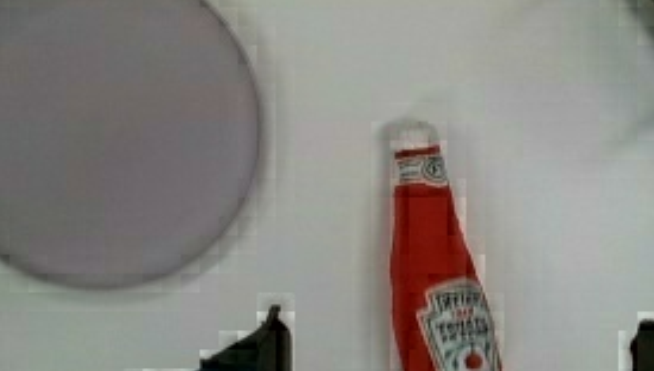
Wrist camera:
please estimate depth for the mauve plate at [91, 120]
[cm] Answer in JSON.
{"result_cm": 51}
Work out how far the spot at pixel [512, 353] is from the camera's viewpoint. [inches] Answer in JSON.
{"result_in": 21}
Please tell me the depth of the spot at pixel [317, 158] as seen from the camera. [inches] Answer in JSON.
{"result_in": 21}
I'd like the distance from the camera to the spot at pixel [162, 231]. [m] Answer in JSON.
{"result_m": 0.52}
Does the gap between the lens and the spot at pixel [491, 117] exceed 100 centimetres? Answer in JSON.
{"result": false}
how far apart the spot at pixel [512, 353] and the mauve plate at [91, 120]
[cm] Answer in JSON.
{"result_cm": 35}
